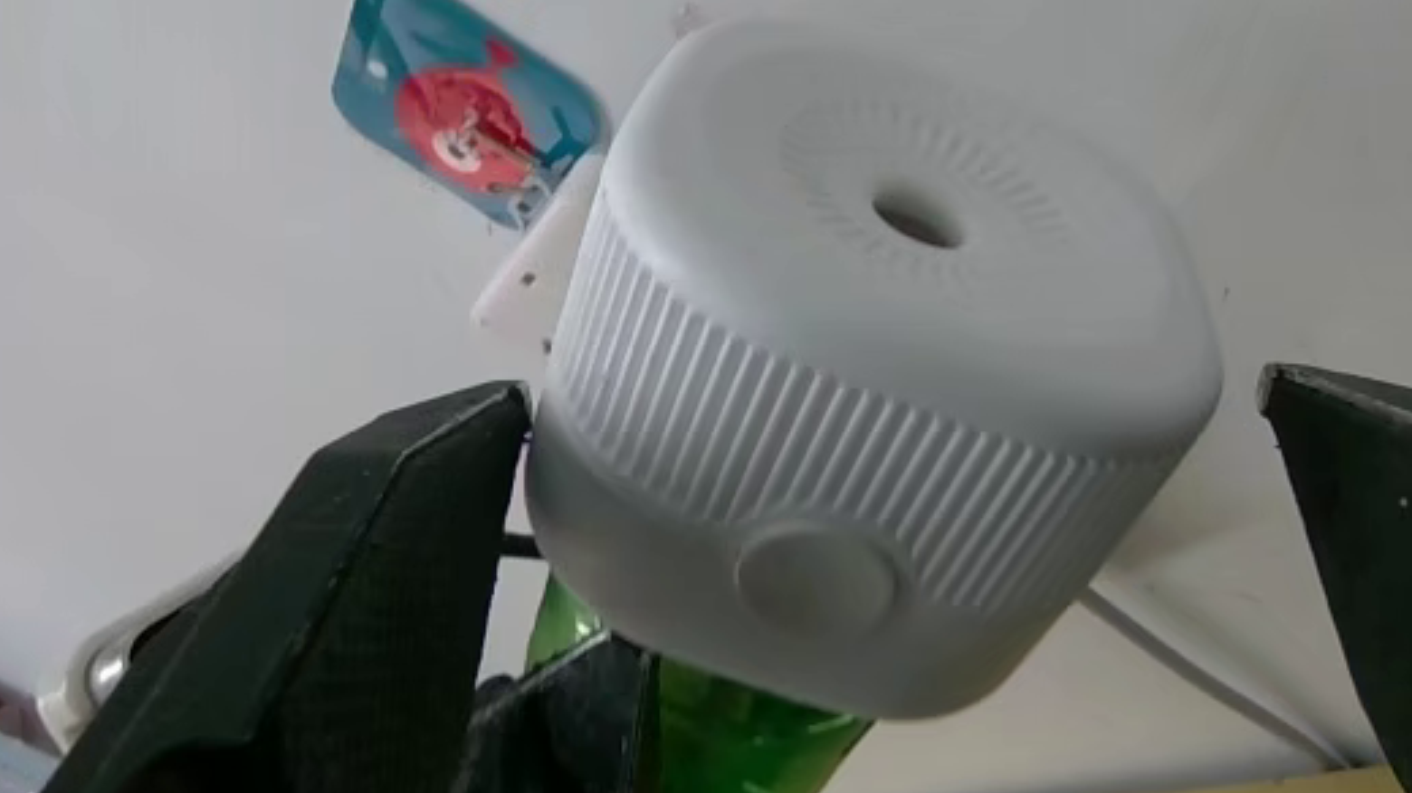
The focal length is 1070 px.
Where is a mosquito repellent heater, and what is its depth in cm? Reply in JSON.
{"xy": [881, 370], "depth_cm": 7.8}
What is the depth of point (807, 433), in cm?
8.0
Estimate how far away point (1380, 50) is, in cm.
24.8
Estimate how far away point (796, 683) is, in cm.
9.3
